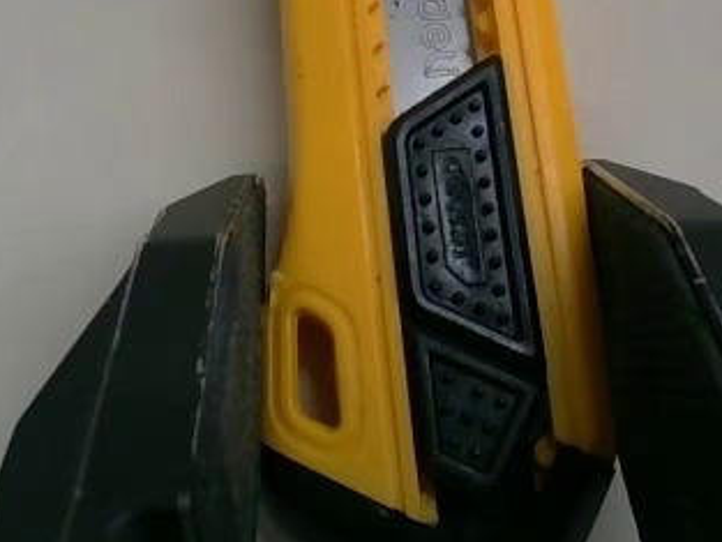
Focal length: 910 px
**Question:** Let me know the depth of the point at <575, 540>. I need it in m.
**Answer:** The camera is 0.086 meters from the point at <575, 540>.

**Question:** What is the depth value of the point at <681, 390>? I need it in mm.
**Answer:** Somewhere near 69 millimeters.

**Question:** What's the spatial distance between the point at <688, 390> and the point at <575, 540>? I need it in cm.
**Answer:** Close to 2.5 centimeters.

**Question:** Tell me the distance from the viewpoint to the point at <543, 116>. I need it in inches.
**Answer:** The depth is 3.6 inches.

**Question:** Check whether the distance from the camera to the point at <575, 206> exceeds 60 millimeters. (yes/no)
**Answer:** Yes

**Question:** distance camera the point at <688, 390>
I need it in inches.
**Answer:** Roughly 2.7 inches from the viewpoint.

